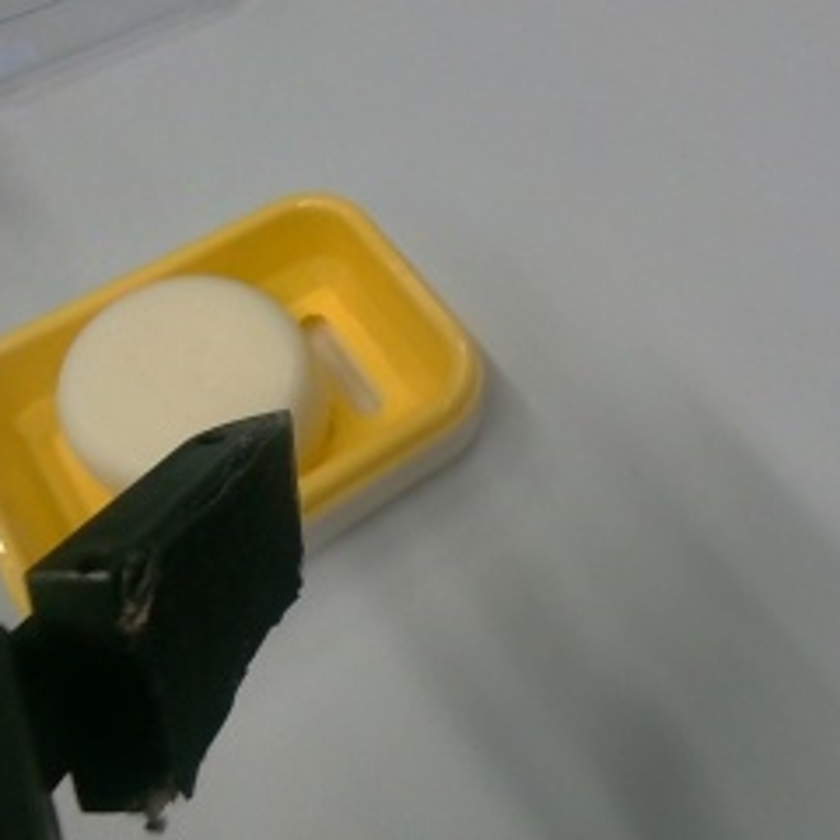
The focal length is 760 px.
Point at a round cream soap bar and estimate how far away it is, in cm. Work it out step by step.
Pixel: (187, 358)
Edge pixels: (56, 396), (308, 359)
Span in pixels = sqrt((308 - 56)^2 + (396 - 359)^2) = 255 px
Real span: about 6.3 cm
Distance = focal length * real span / span in pixels = 760 * 6.3 / 255 = 18.8 cm
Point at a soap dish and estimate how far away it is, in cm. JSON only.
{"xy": [306, 250], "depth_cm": 24.3}
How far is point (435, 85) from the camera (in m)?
0.315
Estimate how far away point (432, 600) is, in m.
0.217
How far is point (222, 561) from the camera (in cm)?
7.3
